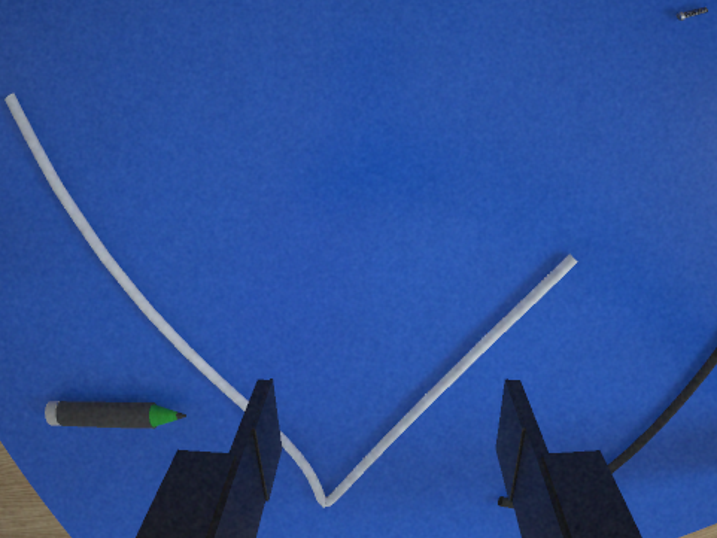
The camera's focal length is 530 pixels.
Should the end effector go left or right so it's aligned with the marker at <109, 415>? Answer in a sentence.
Answer:
The marker at <109, 415> lies to the gripper's left.
Distance from the end of the fingers to the bolt at <690, 14>, please. A rough figure will do. Answer in a sentence.
Answer:
The bolt at <690, 14> is located 22 cm from the end effector's fingertips.
Tell me the along-axis distance from the gripper's tips to the marker at <109, 415>. A rough figure will do. Answer in a sentence.
Answer:
The gripper's remaining advance to be level with the marker at <109, 415> is 10 cm.
